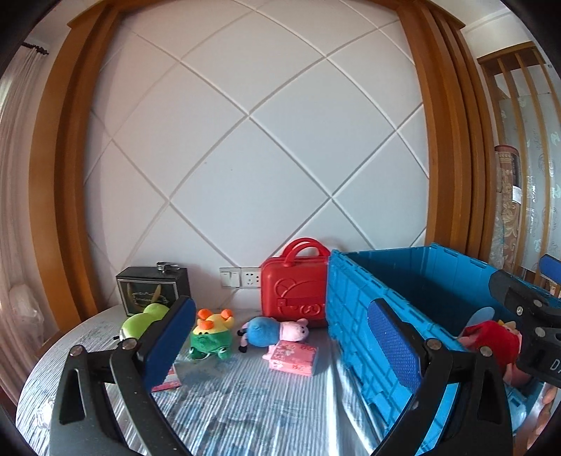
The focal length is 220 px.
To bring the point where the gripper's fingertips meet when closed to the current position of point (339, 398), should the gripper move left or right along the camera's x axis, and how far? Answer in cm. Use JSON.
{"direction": "right", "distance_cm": 14.1}

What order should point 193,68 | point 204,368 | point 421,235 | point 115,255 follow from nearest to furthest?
point 204,368 → point 193,68 → point 115,255 → point 421,235

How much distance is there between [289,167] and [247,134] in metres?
0.194

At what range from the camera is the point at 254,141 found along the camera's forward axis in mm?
701

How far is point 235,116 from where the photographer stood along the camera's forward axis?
674 mm

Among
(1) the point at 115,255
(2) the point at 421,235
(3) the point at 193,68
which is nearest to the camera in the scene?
(3) the point at 193,68

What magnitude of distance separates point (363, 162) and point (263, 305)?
63.5 cm

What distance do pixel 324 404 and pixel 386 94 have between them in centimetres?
110.1

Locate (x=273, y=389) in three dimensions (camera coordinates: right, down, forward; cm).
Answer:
(-1.6, 37.8, 43.8)

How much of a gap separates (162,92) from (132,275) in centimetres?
72.1

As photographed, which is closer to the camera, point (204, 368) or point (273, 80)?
point (204, 368)

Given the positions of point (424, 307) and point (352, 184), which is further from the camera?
point (352, 184)

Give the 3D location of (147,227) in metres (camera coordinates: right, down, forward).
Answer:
(-0.519, -0.036, 0.726)

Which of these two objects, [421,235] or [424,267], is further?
[421,235]

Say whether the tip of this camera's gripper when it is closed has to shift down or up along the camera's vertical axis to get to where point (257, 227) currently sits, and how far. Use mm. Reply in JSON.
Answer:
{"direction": "up", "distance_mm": 69}

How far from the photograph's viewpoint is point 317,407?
0.375 metres

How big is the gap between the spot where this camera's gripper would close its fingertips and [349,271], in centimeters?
36.1

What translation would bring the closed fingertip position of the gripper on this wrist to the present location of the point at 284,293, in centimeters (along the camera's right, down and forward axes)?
(1.3, 13.6, 50.9)

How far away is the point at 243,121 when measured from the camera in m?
0.681

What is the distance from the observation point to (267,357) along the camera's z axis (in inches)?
21.55

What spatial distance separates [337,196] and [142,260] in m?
0.810

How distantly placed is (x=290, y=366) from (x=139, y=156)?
88.0cm

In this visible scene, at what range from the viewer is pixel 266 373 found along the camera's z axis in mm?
492

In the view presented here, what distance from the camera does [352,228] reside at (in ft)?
2.620

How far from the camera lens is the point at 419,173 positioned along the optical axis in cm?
77.4

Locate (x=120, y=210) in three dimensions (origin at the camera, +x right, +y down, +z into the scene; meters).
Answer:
(-0.650, -0.106, 0.699)

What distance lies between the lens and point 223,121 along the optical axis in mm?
674
